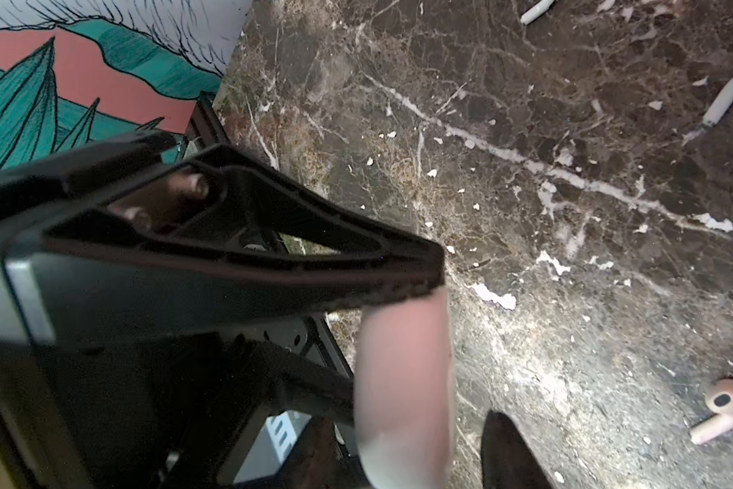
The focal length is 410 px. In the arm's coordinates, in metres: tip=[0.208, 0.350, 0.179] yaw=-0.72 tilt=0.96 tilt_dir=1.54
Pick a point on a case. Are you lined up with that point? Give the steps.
Case: at (404, 391)
Spot straight below the gripper: (399, 434)
Error right in the picture ≈ 0.010 m
Error up in the picture ≈ 0.011 m
Picture right, in the arm's axes = (cos(yaw), sin(yaw)) = (cos(-0.72), sin(-0.72)) = (0.752, -0.659)
Picture up, in the arm's axes = (-sin(yaw), cos(yaw)) = (0.659, 0.752)
Move = error right × picture right + error up × picture up = 0.010 × (0.752, -0.659) + 0.011 × (0.659, 0.752) = (0.015, 0.002) m
New position = tip + move = (0.208, 0.350) + (0.015, 0.002) = (0.223, 0.352) m
Distance to move = √(0.015² + 0.002²) = 0.015 m
Lined up (within 0.02 m)? 0.015 < 0.02, so yes
